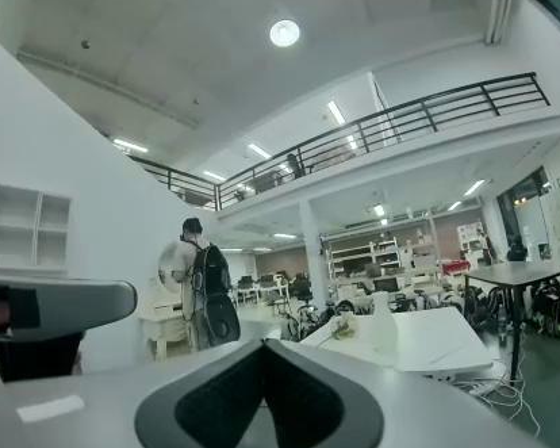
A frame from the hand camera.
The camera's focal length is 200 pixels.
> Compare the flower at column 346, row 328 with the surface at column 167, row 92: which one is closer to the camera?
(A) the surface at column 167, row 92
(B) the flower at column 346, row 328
B
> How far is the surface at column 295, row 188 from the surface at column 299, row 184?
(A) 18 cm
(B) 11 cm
B
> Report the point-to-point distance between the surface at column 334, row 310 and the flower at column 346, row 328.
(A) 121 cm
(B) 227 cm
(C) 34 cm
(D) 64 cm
B
